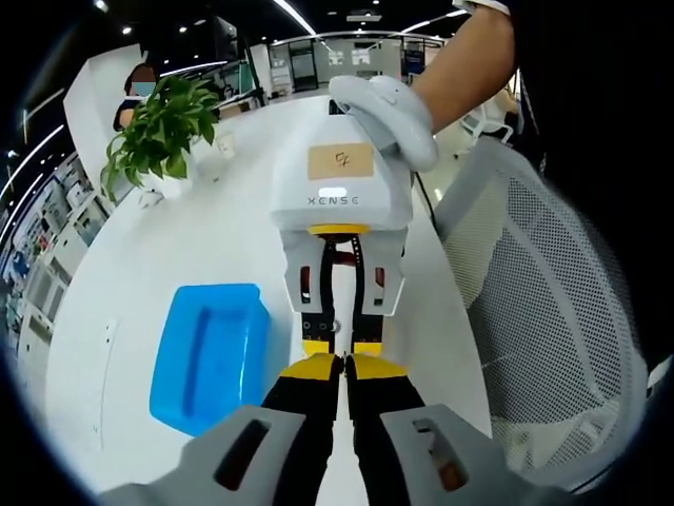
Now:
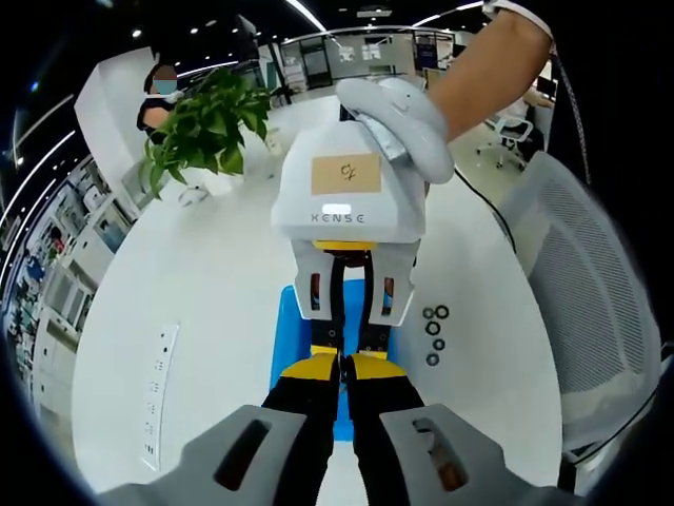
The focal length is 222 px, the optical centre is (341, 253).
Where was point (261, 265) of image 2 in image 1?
[183, 266]
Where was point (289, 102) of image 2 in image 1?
[262, 105]
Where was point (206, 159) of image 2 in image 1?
[152, 165]
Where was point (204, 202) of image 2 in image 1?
[159, 205]
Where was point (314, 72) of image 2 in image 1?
[301, 75]
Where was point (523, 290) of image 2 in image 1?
[452, 306]
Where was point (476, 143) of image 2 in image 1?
[453, 148]
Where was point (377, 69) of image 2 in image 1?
[364, 73]
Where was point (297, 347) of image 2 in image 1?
[189, 345]
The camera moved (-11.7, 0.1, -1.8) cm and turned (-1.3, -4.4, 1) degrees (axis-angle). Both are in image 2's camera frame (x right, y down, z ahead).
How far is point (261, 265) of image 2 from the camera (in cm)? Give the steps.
Match in image 1: (183, 266)
Lens distortion: too large to triangulate
Estimated depth ~ 35.5 cm
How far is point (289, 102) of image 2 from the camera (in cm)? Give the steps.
Match in image 1: (262, 105)
Lens distortion: too large to triangulate
Estimated depth ~ 140.0 cm
